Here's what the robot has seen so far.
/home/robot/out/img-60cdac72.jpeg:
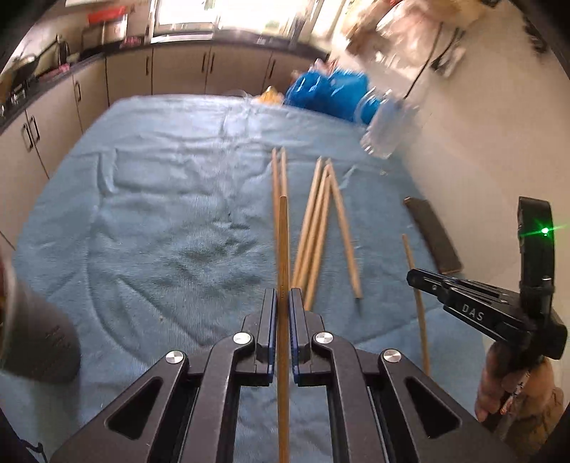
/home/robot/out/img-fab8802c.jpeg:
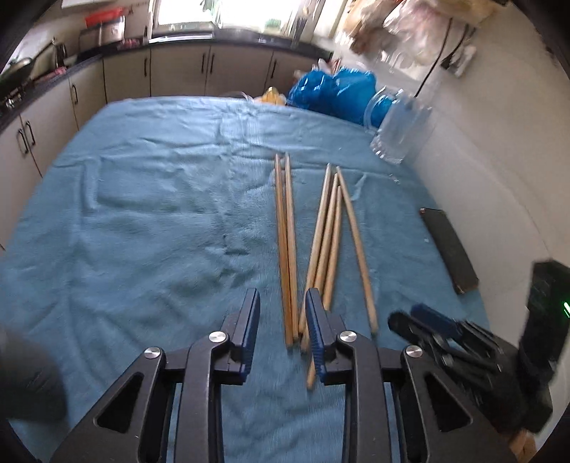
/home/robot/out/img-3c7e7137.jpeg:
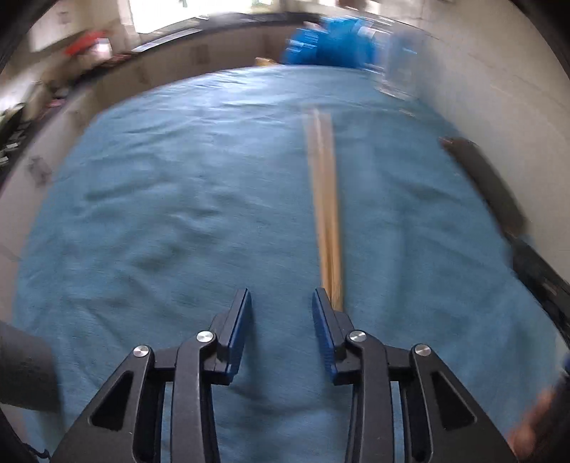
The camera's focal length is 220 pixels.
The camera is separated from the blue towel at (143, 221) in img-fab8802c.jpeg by 18.2 centimetres.
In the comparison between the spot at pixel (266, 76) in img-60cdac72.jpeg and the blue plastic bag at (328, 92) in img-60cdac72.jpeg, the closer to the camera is the blue plastic bag at (328, 92) in img-60cdac72.jpeg.
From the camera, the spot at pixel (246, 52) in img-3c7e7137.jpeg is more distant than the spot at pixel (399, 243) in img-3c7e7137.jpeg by 76.2 centimetres.
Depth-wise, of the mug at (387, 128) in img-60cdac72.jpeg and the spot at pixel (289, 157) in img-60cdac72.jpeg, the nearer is the spot at pixel (289, 157) in img-60cdac72.jpeg.
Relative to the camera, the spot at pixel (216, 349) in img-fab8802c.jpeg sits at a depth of 6.7 centimetres.
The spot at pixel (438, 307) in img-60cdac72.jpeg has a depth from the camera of 24.3 centimetres.
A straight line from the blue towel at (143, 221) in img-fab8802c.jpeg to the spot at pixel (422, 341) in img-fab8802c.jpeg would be 26.2 centimetres long.
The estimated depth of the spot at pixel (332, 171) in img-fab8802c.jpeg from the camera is 30.7 centimetres.
